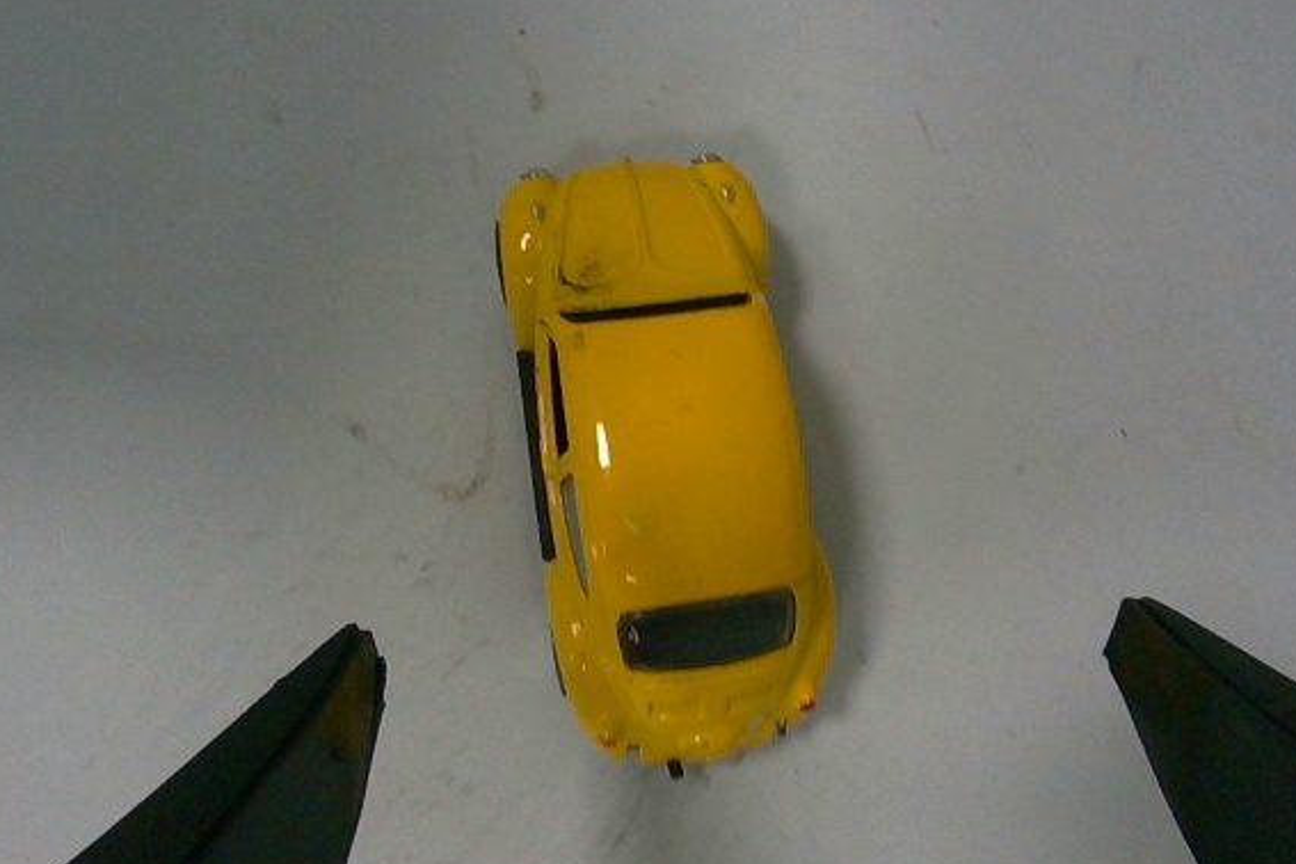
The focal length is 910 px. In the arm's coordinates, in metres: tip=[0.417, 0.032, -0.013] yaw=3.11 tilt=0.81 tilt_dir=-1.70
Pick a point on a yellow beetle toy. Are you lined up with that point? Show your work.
Yellow beetle toy: at (664, 467)
Spot straight below the gripper: (667, 646)
Gap right in the picture ~ -0.002 m
Gap up in the picture ~ 0.025 m
Picture right, in the arm's axes = (cos(yaw), sin(yaw)) = (cos(3.11), sin(3.11)) = (-1.000, 0.032)
Picture up, in the arm's axes = (-sin(yaw), cos(yaw)) = (-0.032, -1.000)
Move = gap right * picture right + gap up * picture up = -0.002 * (-1.000, 0.032) + 0.025 * (-0.032, -1.000) = (0.001, -0.025) m
Target = tip + move = (0.417, 0.032) + (0.001, -0.025) = (0.418, 0.007) m
Length of the move = sqrt(0.001**2 + (-0.025)**2) = 0.025 m
Lined up (within 0.02 m)? 0.025 >= 0.02, so no
